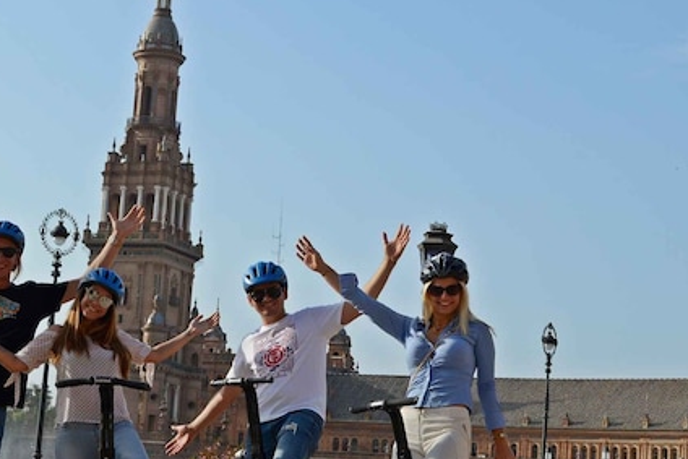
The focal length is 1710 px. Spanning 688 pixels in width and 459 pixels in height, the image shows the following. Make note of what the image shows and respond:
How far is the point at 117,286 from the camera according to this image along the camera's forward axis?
337 inches

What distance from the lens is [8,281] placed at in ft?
29.6

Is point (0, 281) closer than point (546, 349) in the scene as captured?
Yes

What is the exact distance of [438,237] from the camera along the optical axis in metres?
13.7

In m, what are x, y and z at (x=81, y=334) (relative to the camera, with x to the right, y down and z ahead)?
(-1.30, 0.52, 8.56)

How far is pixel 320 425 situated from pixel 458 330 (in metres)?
0.96

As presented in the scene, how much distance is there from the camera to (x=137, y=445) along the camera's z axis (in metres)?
8.31

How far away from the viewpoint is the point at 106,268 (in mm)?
8797

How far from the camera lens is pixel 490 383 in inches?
327

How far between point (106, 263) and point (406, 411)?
2104 millimetres

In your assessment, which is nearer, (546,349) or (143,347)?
(143,347)

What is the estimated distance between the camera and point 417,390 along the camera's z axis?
807cm

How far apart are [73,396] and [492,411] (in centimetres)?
207

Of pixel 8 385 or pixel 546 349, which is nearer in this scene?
pixel 8 385

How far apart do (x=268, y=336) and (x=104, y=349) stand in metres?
0.86

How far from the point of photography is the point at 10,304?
8.80m

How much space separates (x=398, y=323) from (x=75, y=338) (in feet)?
5.26

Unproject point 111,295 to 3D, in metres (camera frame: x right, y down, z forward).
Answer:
(-1.16, 0.33, 8.61)

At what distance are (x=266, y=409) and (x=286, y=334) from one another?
40 centimetres

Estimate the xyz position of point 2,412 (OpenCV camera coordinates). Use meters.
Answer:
(-1.74, 0.94, 8.81)

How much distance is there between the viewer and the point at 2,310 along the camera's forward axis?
877 cm
